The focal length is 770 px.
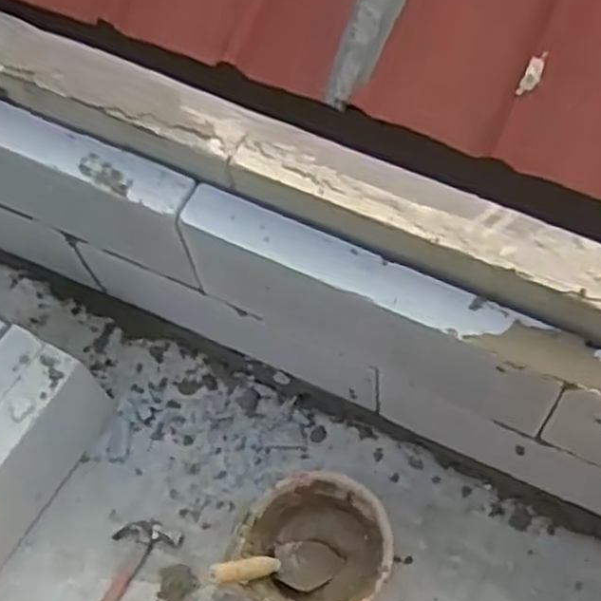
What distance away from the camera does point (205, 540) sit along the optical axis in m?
1.350

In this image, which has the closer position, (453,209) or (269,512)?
(453,209)

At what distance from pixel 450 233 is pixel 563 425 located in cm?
31.9

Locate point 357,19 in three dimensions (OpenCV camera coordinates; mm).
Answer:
(102, -459, 1410)

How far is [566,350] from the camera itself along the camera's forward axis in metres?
1.006

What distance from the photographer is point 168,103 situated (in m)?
1.170

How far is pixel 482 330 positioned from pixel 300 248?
286mm

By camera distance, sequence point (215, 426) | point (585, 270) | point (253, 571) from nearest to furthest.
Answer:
1. point (585, 270)
2. point (253, 571)
3. point (215, 426)

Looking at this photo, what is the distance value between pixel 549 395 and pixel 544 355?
0.066 m

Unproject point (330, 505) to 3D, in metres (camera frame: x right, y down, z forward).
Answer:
(0.052, 0.358, 1.293)

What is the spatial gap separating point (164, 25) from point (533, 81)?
0.643 meters

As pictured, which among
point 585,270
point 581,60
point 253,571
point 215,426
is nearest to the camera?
point 585,270

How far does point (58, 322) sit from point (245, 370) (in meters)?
0.392

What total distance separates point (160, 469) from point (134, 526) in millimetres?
121

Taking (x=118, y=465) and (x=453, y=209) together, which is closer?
(x=453, y=209)

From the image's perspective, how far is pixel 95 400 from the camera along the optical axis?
57.29 inches

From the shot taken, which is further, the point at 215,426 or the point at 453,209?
the point at 215,426

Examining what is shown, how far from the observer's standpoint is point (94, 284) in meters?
1.546

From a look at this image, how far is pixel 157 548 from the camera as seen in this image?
1.336 m

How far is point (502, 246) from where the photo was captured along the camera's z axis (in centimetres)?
102.7

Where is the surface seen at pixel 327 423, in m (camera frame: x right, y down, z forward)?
(0.051, 0.237, 1.438)

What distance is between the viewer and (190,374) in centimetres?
151.5

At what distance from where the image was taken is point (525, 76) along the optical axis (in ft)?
4.367
